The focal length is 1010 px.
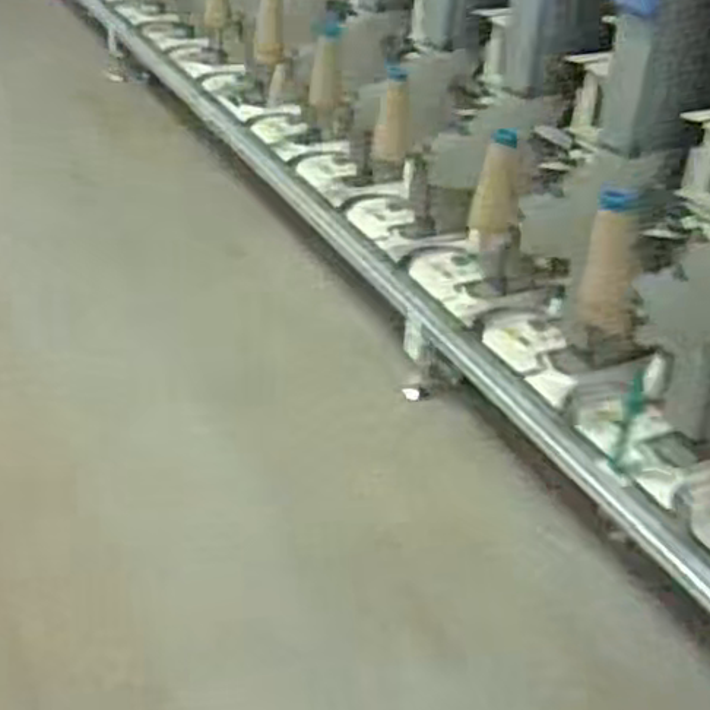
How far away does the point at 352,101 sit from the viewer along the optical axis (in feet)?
7.373

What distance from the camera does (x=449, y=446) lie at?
2189 mm

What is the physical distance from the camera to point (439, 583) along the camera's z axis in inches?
80.95

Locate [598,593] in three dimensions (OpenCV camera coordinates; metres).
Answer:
(0.454, 0.443, 1.875)

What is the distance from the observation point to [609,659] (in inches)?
71.04

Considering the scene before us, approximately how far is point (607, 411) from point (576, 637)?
424mm

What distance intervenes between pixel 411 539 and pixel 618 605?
0.466m

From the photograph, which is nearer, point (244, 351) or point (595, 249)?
point (595, 249)

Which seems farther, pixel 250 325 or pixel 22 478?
pixel 250 325

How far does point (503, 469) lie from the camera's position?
6.900ft

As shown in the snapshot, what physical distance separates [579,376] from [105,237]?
142.9cm

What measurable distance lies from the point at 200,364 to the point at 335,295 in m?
0.377

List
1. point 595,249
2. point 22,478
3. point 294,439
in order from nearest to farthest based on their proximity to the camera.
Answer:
1. point 595,249
2. point 22,478
3. point 294,439

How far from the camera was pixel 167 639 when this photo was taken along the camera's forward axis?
1731mm

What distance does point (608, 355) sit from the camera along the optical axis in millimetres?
2011

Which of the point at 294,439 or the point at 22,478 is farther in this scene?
the point at 294,439

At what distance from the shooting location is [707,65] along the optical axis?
1.585 m

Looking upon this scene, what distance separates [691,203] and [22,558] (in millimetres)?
1332

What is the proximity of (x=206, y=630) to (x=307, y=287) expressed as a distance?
41.99 inches

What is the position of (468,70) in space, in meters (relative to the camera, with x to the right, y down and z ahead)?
(0.249, -0.622, 2.186)

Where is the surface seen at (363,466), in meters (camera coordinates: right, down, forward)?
(0.020, 0.247, 2.259)

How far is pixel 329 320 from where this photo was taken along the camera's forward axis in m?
2.506

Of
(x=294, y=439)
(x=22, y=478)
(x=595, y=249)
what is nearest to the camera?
(x=595, y=249)
